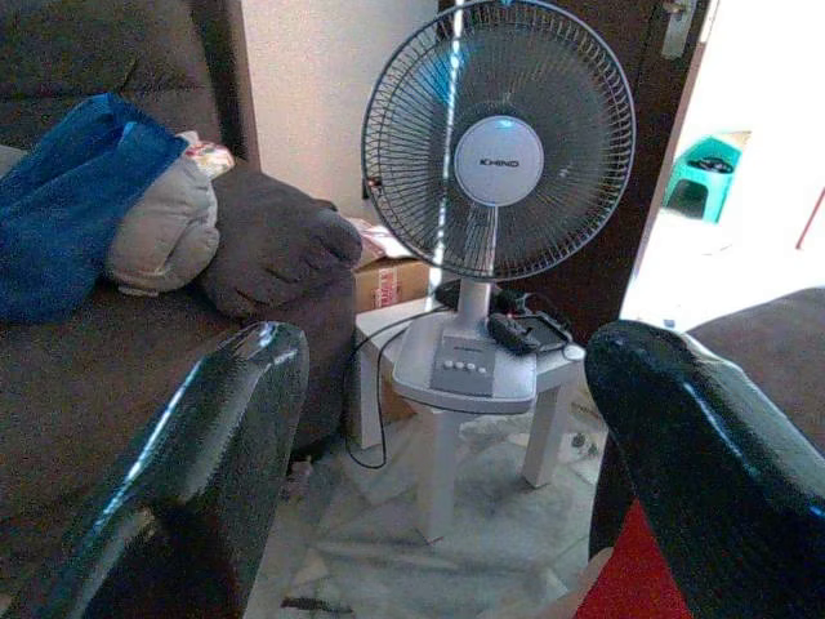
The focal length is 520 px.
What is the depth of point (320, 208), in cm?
95.1
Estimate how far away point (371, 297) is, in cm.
110.0
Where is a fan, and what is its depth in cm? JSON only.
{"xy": [499, 138], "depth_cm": 59.3}
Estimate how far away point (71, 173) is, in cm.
75.8
